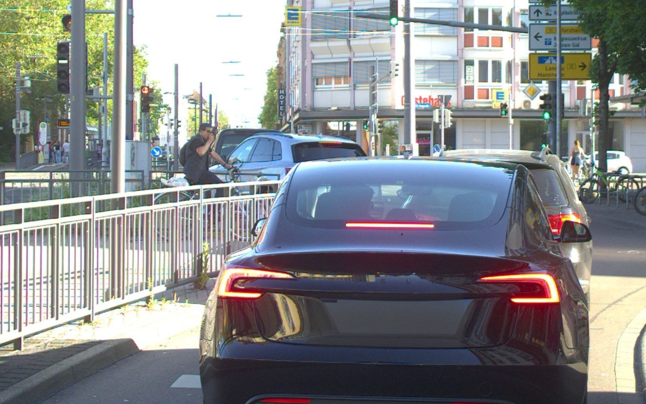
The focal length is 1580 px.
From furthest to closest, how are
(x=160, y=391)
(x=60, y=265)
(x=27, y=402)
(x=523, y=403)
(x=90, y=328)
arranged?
(x=90, y=328) → (x=60, y=265) → (x=160, y=391) → (x=27, y=402) → (x=523, y=403)

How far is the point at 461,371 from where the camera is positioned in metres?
6.79

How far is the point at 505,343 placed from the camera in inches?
270

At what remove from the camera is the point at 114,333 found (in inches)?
450

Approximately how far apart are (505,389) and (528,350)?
0.66ft

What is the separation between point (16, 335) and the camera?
35.9 ft

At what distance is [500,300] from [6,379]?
3.69 metres

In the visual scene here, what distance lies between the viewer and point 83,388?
972 cm

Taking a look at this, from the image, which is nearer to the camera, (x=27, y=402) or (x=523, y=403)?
(x=523, y=403)

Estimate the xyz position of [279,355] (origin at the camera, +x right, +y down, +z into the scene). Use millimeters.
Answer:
(-192, 671, 6992)

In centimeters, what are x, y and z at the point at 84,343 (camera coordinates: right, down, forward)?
(-165, 97, 1098)

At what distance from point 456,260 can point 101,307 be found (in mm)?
5338

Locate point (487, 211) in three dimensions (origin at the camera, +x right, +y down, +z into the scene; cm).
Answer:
(78, 5, 751)

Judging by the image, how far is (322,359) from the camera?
6.92 m

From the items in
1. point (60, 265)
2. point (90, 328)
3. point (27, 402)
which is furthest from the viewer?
point (90, 328)

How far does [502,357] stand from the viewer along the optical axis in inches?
269

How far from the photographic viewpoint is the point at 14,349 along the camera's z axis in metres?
10.4

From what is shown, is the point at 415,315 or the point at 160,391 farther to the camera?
the point at 160,391

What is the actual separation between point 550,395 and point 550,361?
7.0 inches

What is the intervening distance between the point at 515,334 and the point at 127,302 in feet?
20.1

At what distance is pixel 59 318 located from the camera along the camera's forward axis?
430 inches

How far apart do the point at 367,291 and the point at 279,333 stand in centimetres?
46

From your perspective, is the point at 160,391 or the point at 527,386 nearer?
the point at 527,386
